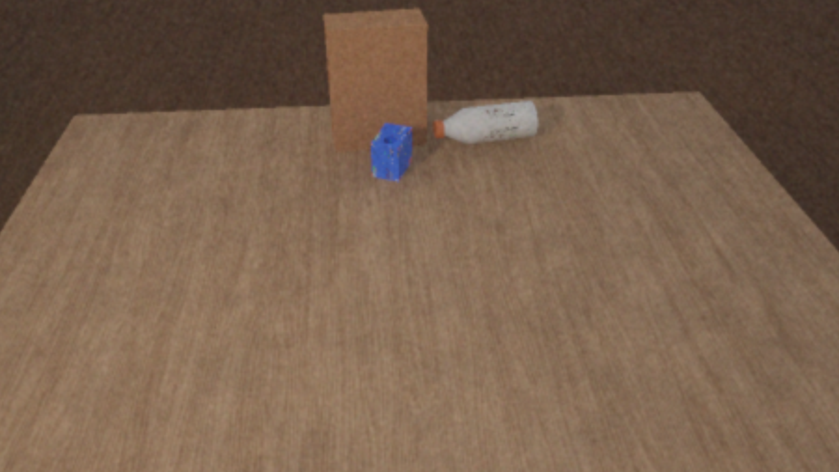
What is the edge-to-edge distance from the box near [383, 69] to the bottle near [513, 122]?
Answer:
0.5 in
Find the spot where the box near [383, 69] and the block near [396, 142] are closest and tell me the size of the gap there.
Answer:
1.0 in
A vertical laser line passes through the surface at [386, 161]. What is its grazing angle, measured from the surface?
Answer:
0 deg
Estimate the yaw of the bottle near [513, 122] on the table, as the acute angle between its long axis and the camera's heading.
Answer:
77 deg
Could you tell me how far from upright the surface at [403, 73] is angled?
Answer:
0 deg
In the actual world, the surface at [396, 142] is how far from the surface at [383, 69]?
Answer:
4.8 in
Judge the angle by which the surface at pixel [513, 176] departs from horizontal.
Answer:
0 deg
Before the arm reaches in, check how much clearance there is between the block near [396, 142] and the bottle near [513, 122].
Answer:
2.1 in
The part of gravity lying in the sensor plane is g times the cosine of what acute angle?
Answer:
38 deg
